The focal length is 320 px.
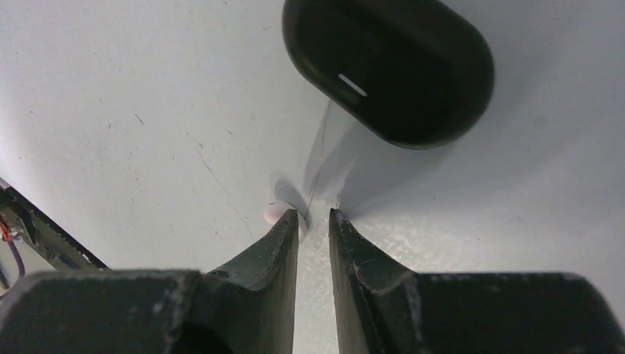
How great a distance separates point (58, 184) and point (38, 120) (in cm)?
7.3

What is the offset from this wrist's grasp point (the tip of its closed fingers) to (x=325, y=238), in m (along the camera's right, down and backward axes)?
(0.006, 0.013, -0.010)

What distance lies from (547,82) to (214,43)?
0.123m

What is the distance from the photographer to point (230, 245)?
8.17 inches

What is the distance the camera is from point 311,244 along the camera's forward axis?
0.551 ft

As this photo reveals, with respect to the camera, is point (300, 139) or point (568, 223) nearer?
point (568, 223)

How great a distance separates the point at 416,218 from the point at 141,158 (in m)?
0.180

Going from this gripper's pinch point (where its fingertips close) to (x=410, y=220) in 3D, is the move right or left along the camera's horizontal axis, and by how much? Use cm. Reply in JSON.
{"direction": "right", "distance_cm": 4.0}

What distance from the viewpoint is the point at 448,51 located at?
3.06 inches

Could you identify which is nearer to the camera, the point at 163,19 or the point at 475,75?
the point at 475,75

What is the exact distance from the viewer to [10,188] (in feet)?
1.279

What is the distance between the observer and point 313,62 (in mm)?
95

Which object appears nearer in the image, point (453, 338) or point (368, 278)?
point (453, 338)

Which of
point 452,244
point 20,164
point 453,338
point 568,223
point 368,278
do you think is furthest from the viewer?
point 20,164

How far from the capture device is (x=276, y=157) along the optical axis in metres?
0.151

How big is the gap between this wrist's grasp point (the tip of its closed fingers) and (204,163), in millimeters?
74

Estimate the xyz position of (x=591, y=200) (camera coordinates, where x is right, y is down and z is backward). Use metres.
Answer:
(0.084, 0.007, -0.095)

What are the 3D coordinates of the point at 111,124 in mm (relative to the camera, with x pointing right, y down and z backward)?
(-135, -36, -208)

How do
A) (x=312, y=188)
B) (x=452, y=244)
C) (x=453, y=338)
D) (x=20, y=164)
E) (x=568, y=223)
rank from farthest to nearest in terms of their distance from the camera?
(x=20, y=164) → (x=312, y=188) → (x=452, y=244) → (x=568, y=223) → (x=453, y=338)

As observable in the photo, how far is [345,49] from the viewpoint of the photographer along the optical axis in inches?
3.44

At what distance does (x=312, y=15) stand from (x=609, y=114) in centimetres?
8.5

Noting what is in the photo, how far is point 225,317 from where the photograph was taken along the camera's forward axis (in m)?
0.038

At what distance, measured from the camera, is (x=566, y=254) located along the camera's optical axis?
0.348 feet

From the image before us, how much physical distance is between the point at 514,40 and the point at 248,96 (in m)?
0.100

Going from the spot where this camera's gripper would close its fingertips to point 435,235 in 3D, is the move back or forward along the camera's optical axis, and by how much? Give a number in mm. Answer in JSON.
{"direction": "back", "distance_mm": 22}

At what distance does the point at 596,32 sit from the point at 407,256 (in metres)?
0.098

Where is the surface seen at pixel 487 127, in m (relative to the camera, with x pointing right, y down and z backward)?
(0.055, -0.016, -0.100)
